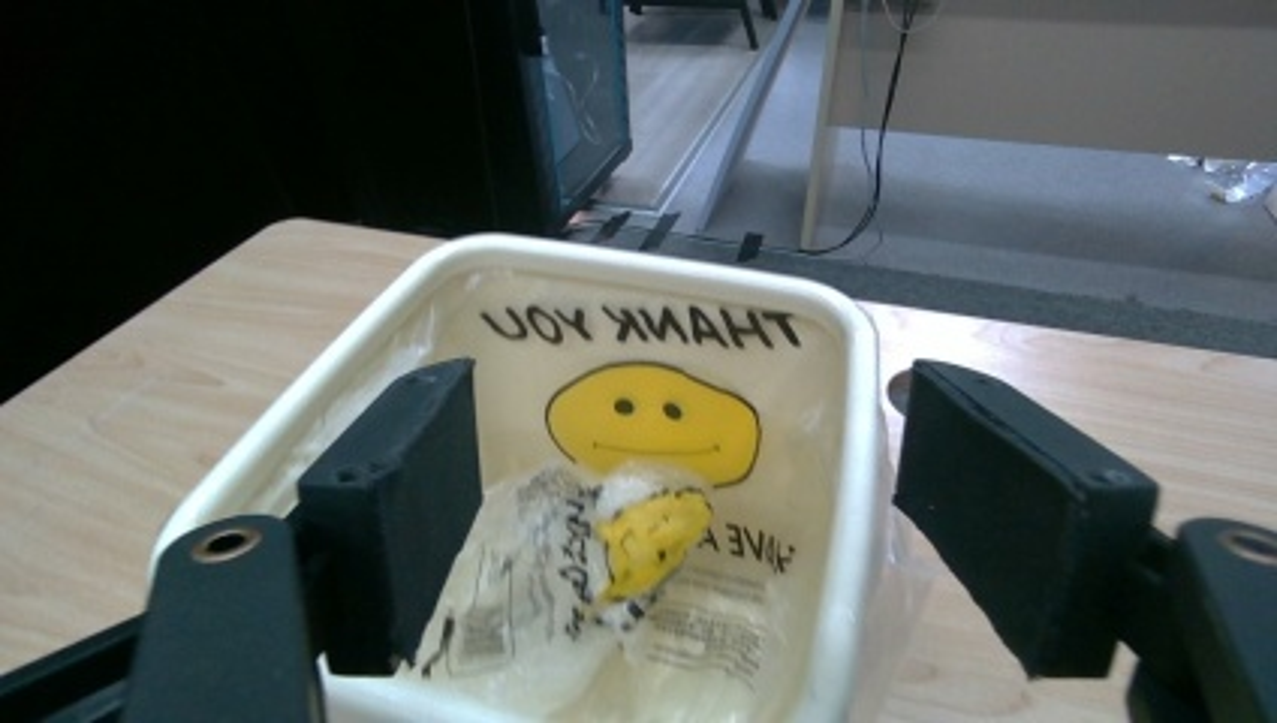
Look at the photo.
Okay, and how long is the yellow smiley? Answer: 8.8 cm
Give me the depth of the yellow smiley. Answer: 26.5 cm
